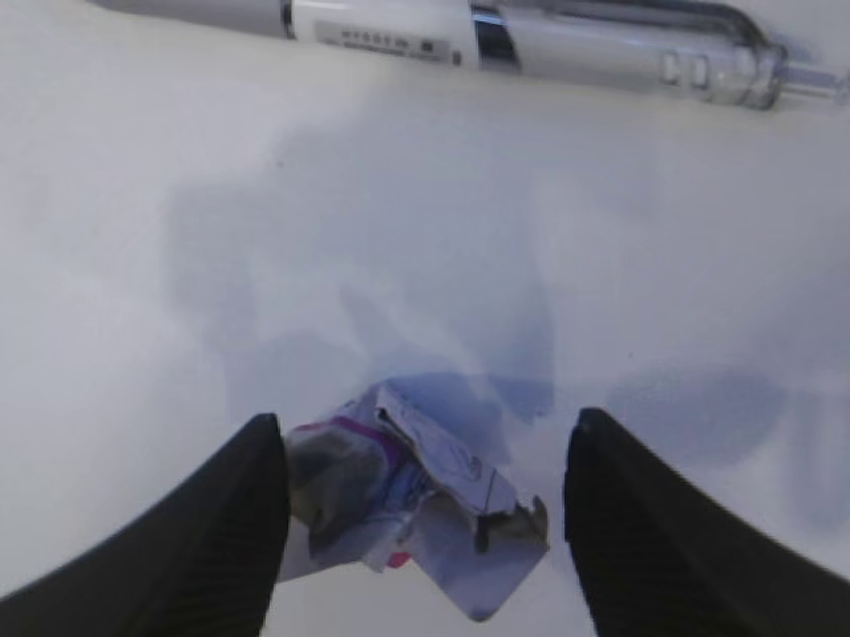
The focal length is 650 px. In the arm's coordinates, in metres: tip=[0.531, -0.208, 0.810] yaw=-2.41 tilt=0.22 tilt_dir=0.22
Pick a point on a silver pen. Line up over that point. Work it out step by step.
Silver pen: pixel (704, 52)
Spot straight below the gripper: (421, 430)
Gap right in the picture ≈ 0.044 m
Gap up in the picture ≈ 0.067 m
Picture right, in the arm's axes = (cos(yaw), sin(yaw)) = (cos(-2.41), sin(-2.41)) = (-0.744, -0.668)
Picture up, in the arm's axes = (-sin(yaw), cos(yaw)) = (0.668, -0.744)
Move = gap right × picture right + gap up × picture up = 0.044 × (-0.744, -0.668) + 0.067 × (0.668, -0.744) = (0.012, -0.079) m
Target = tip + move = (0.531, -0.208) + (0.012, -0.079) = (0.543, -0.287) m
Distance to move = √(0.012² + (-0.079)²) = 0.080 m
Lined up before the move (within 0.02 m)? 0.080 ≥ 0.02, so no
